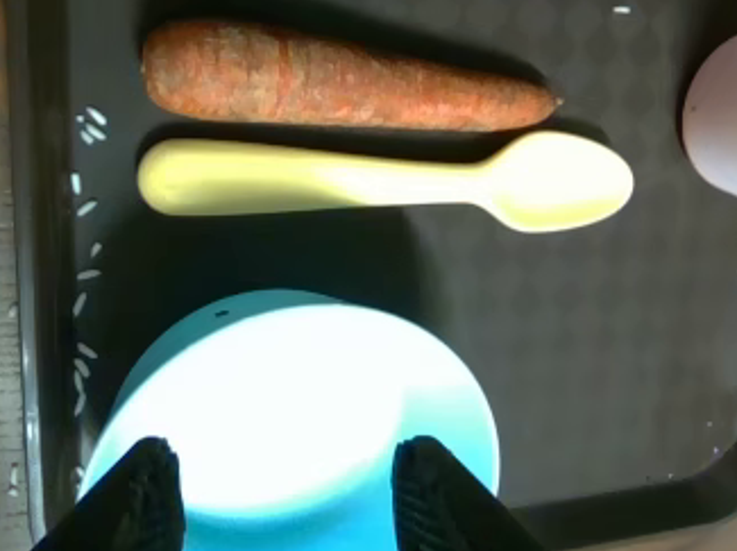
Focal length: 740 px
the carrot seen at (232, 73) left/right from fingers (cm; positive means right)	-1.2
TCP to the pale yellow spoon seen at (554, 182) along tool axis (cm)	15.0
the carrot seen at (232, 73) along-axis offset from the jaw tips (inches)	4.5
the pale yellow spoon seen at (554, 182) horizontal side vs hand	right
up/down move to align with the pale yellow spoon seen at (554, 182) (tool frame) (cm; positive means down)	2.4
